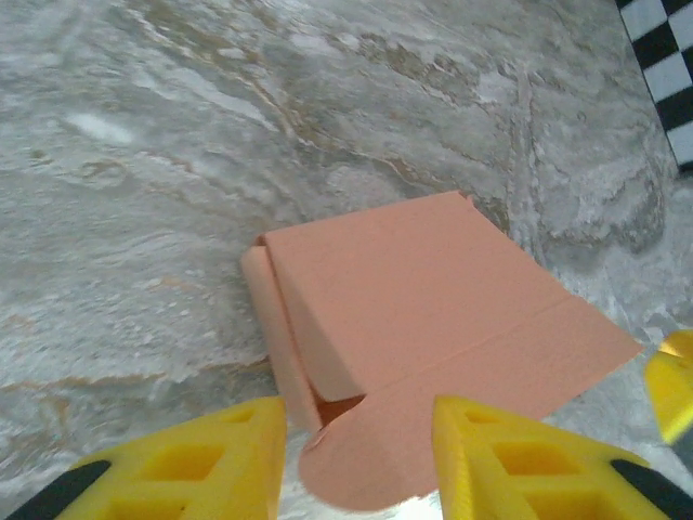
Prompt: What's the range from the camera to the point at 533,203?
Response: 37.9 cm

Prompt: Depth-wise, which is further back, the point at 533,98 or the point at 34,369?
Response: the point at 533,98

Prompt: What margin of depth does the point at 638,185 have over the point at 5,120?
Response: 24.6 cm

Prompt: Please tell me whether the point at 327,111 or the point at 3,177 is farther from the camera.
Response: the point at 327,111

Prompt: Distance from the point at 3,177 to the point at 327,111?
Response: 19.2 cm

